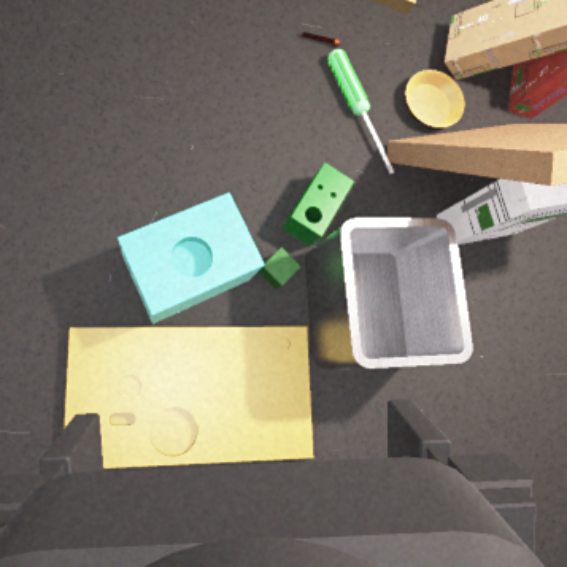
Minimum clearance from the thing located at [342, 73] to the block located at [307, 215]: 5.8 centimeters
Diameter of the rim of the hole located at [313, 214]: 1.7 centimeters
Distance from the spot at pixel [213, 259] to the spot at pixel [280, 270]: 8.3 centimeters
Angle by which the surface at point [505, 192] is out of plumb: 0 deg
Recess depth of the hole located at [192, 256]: 1.6 centimeters
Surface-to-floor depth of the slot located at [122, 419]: 0.9 centimeters
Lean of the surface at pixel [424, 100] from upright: 90 deg
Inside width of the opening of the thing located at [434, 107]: 6.8 centimeters
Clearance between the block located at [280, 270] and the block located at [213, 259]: 1.2 centimeters
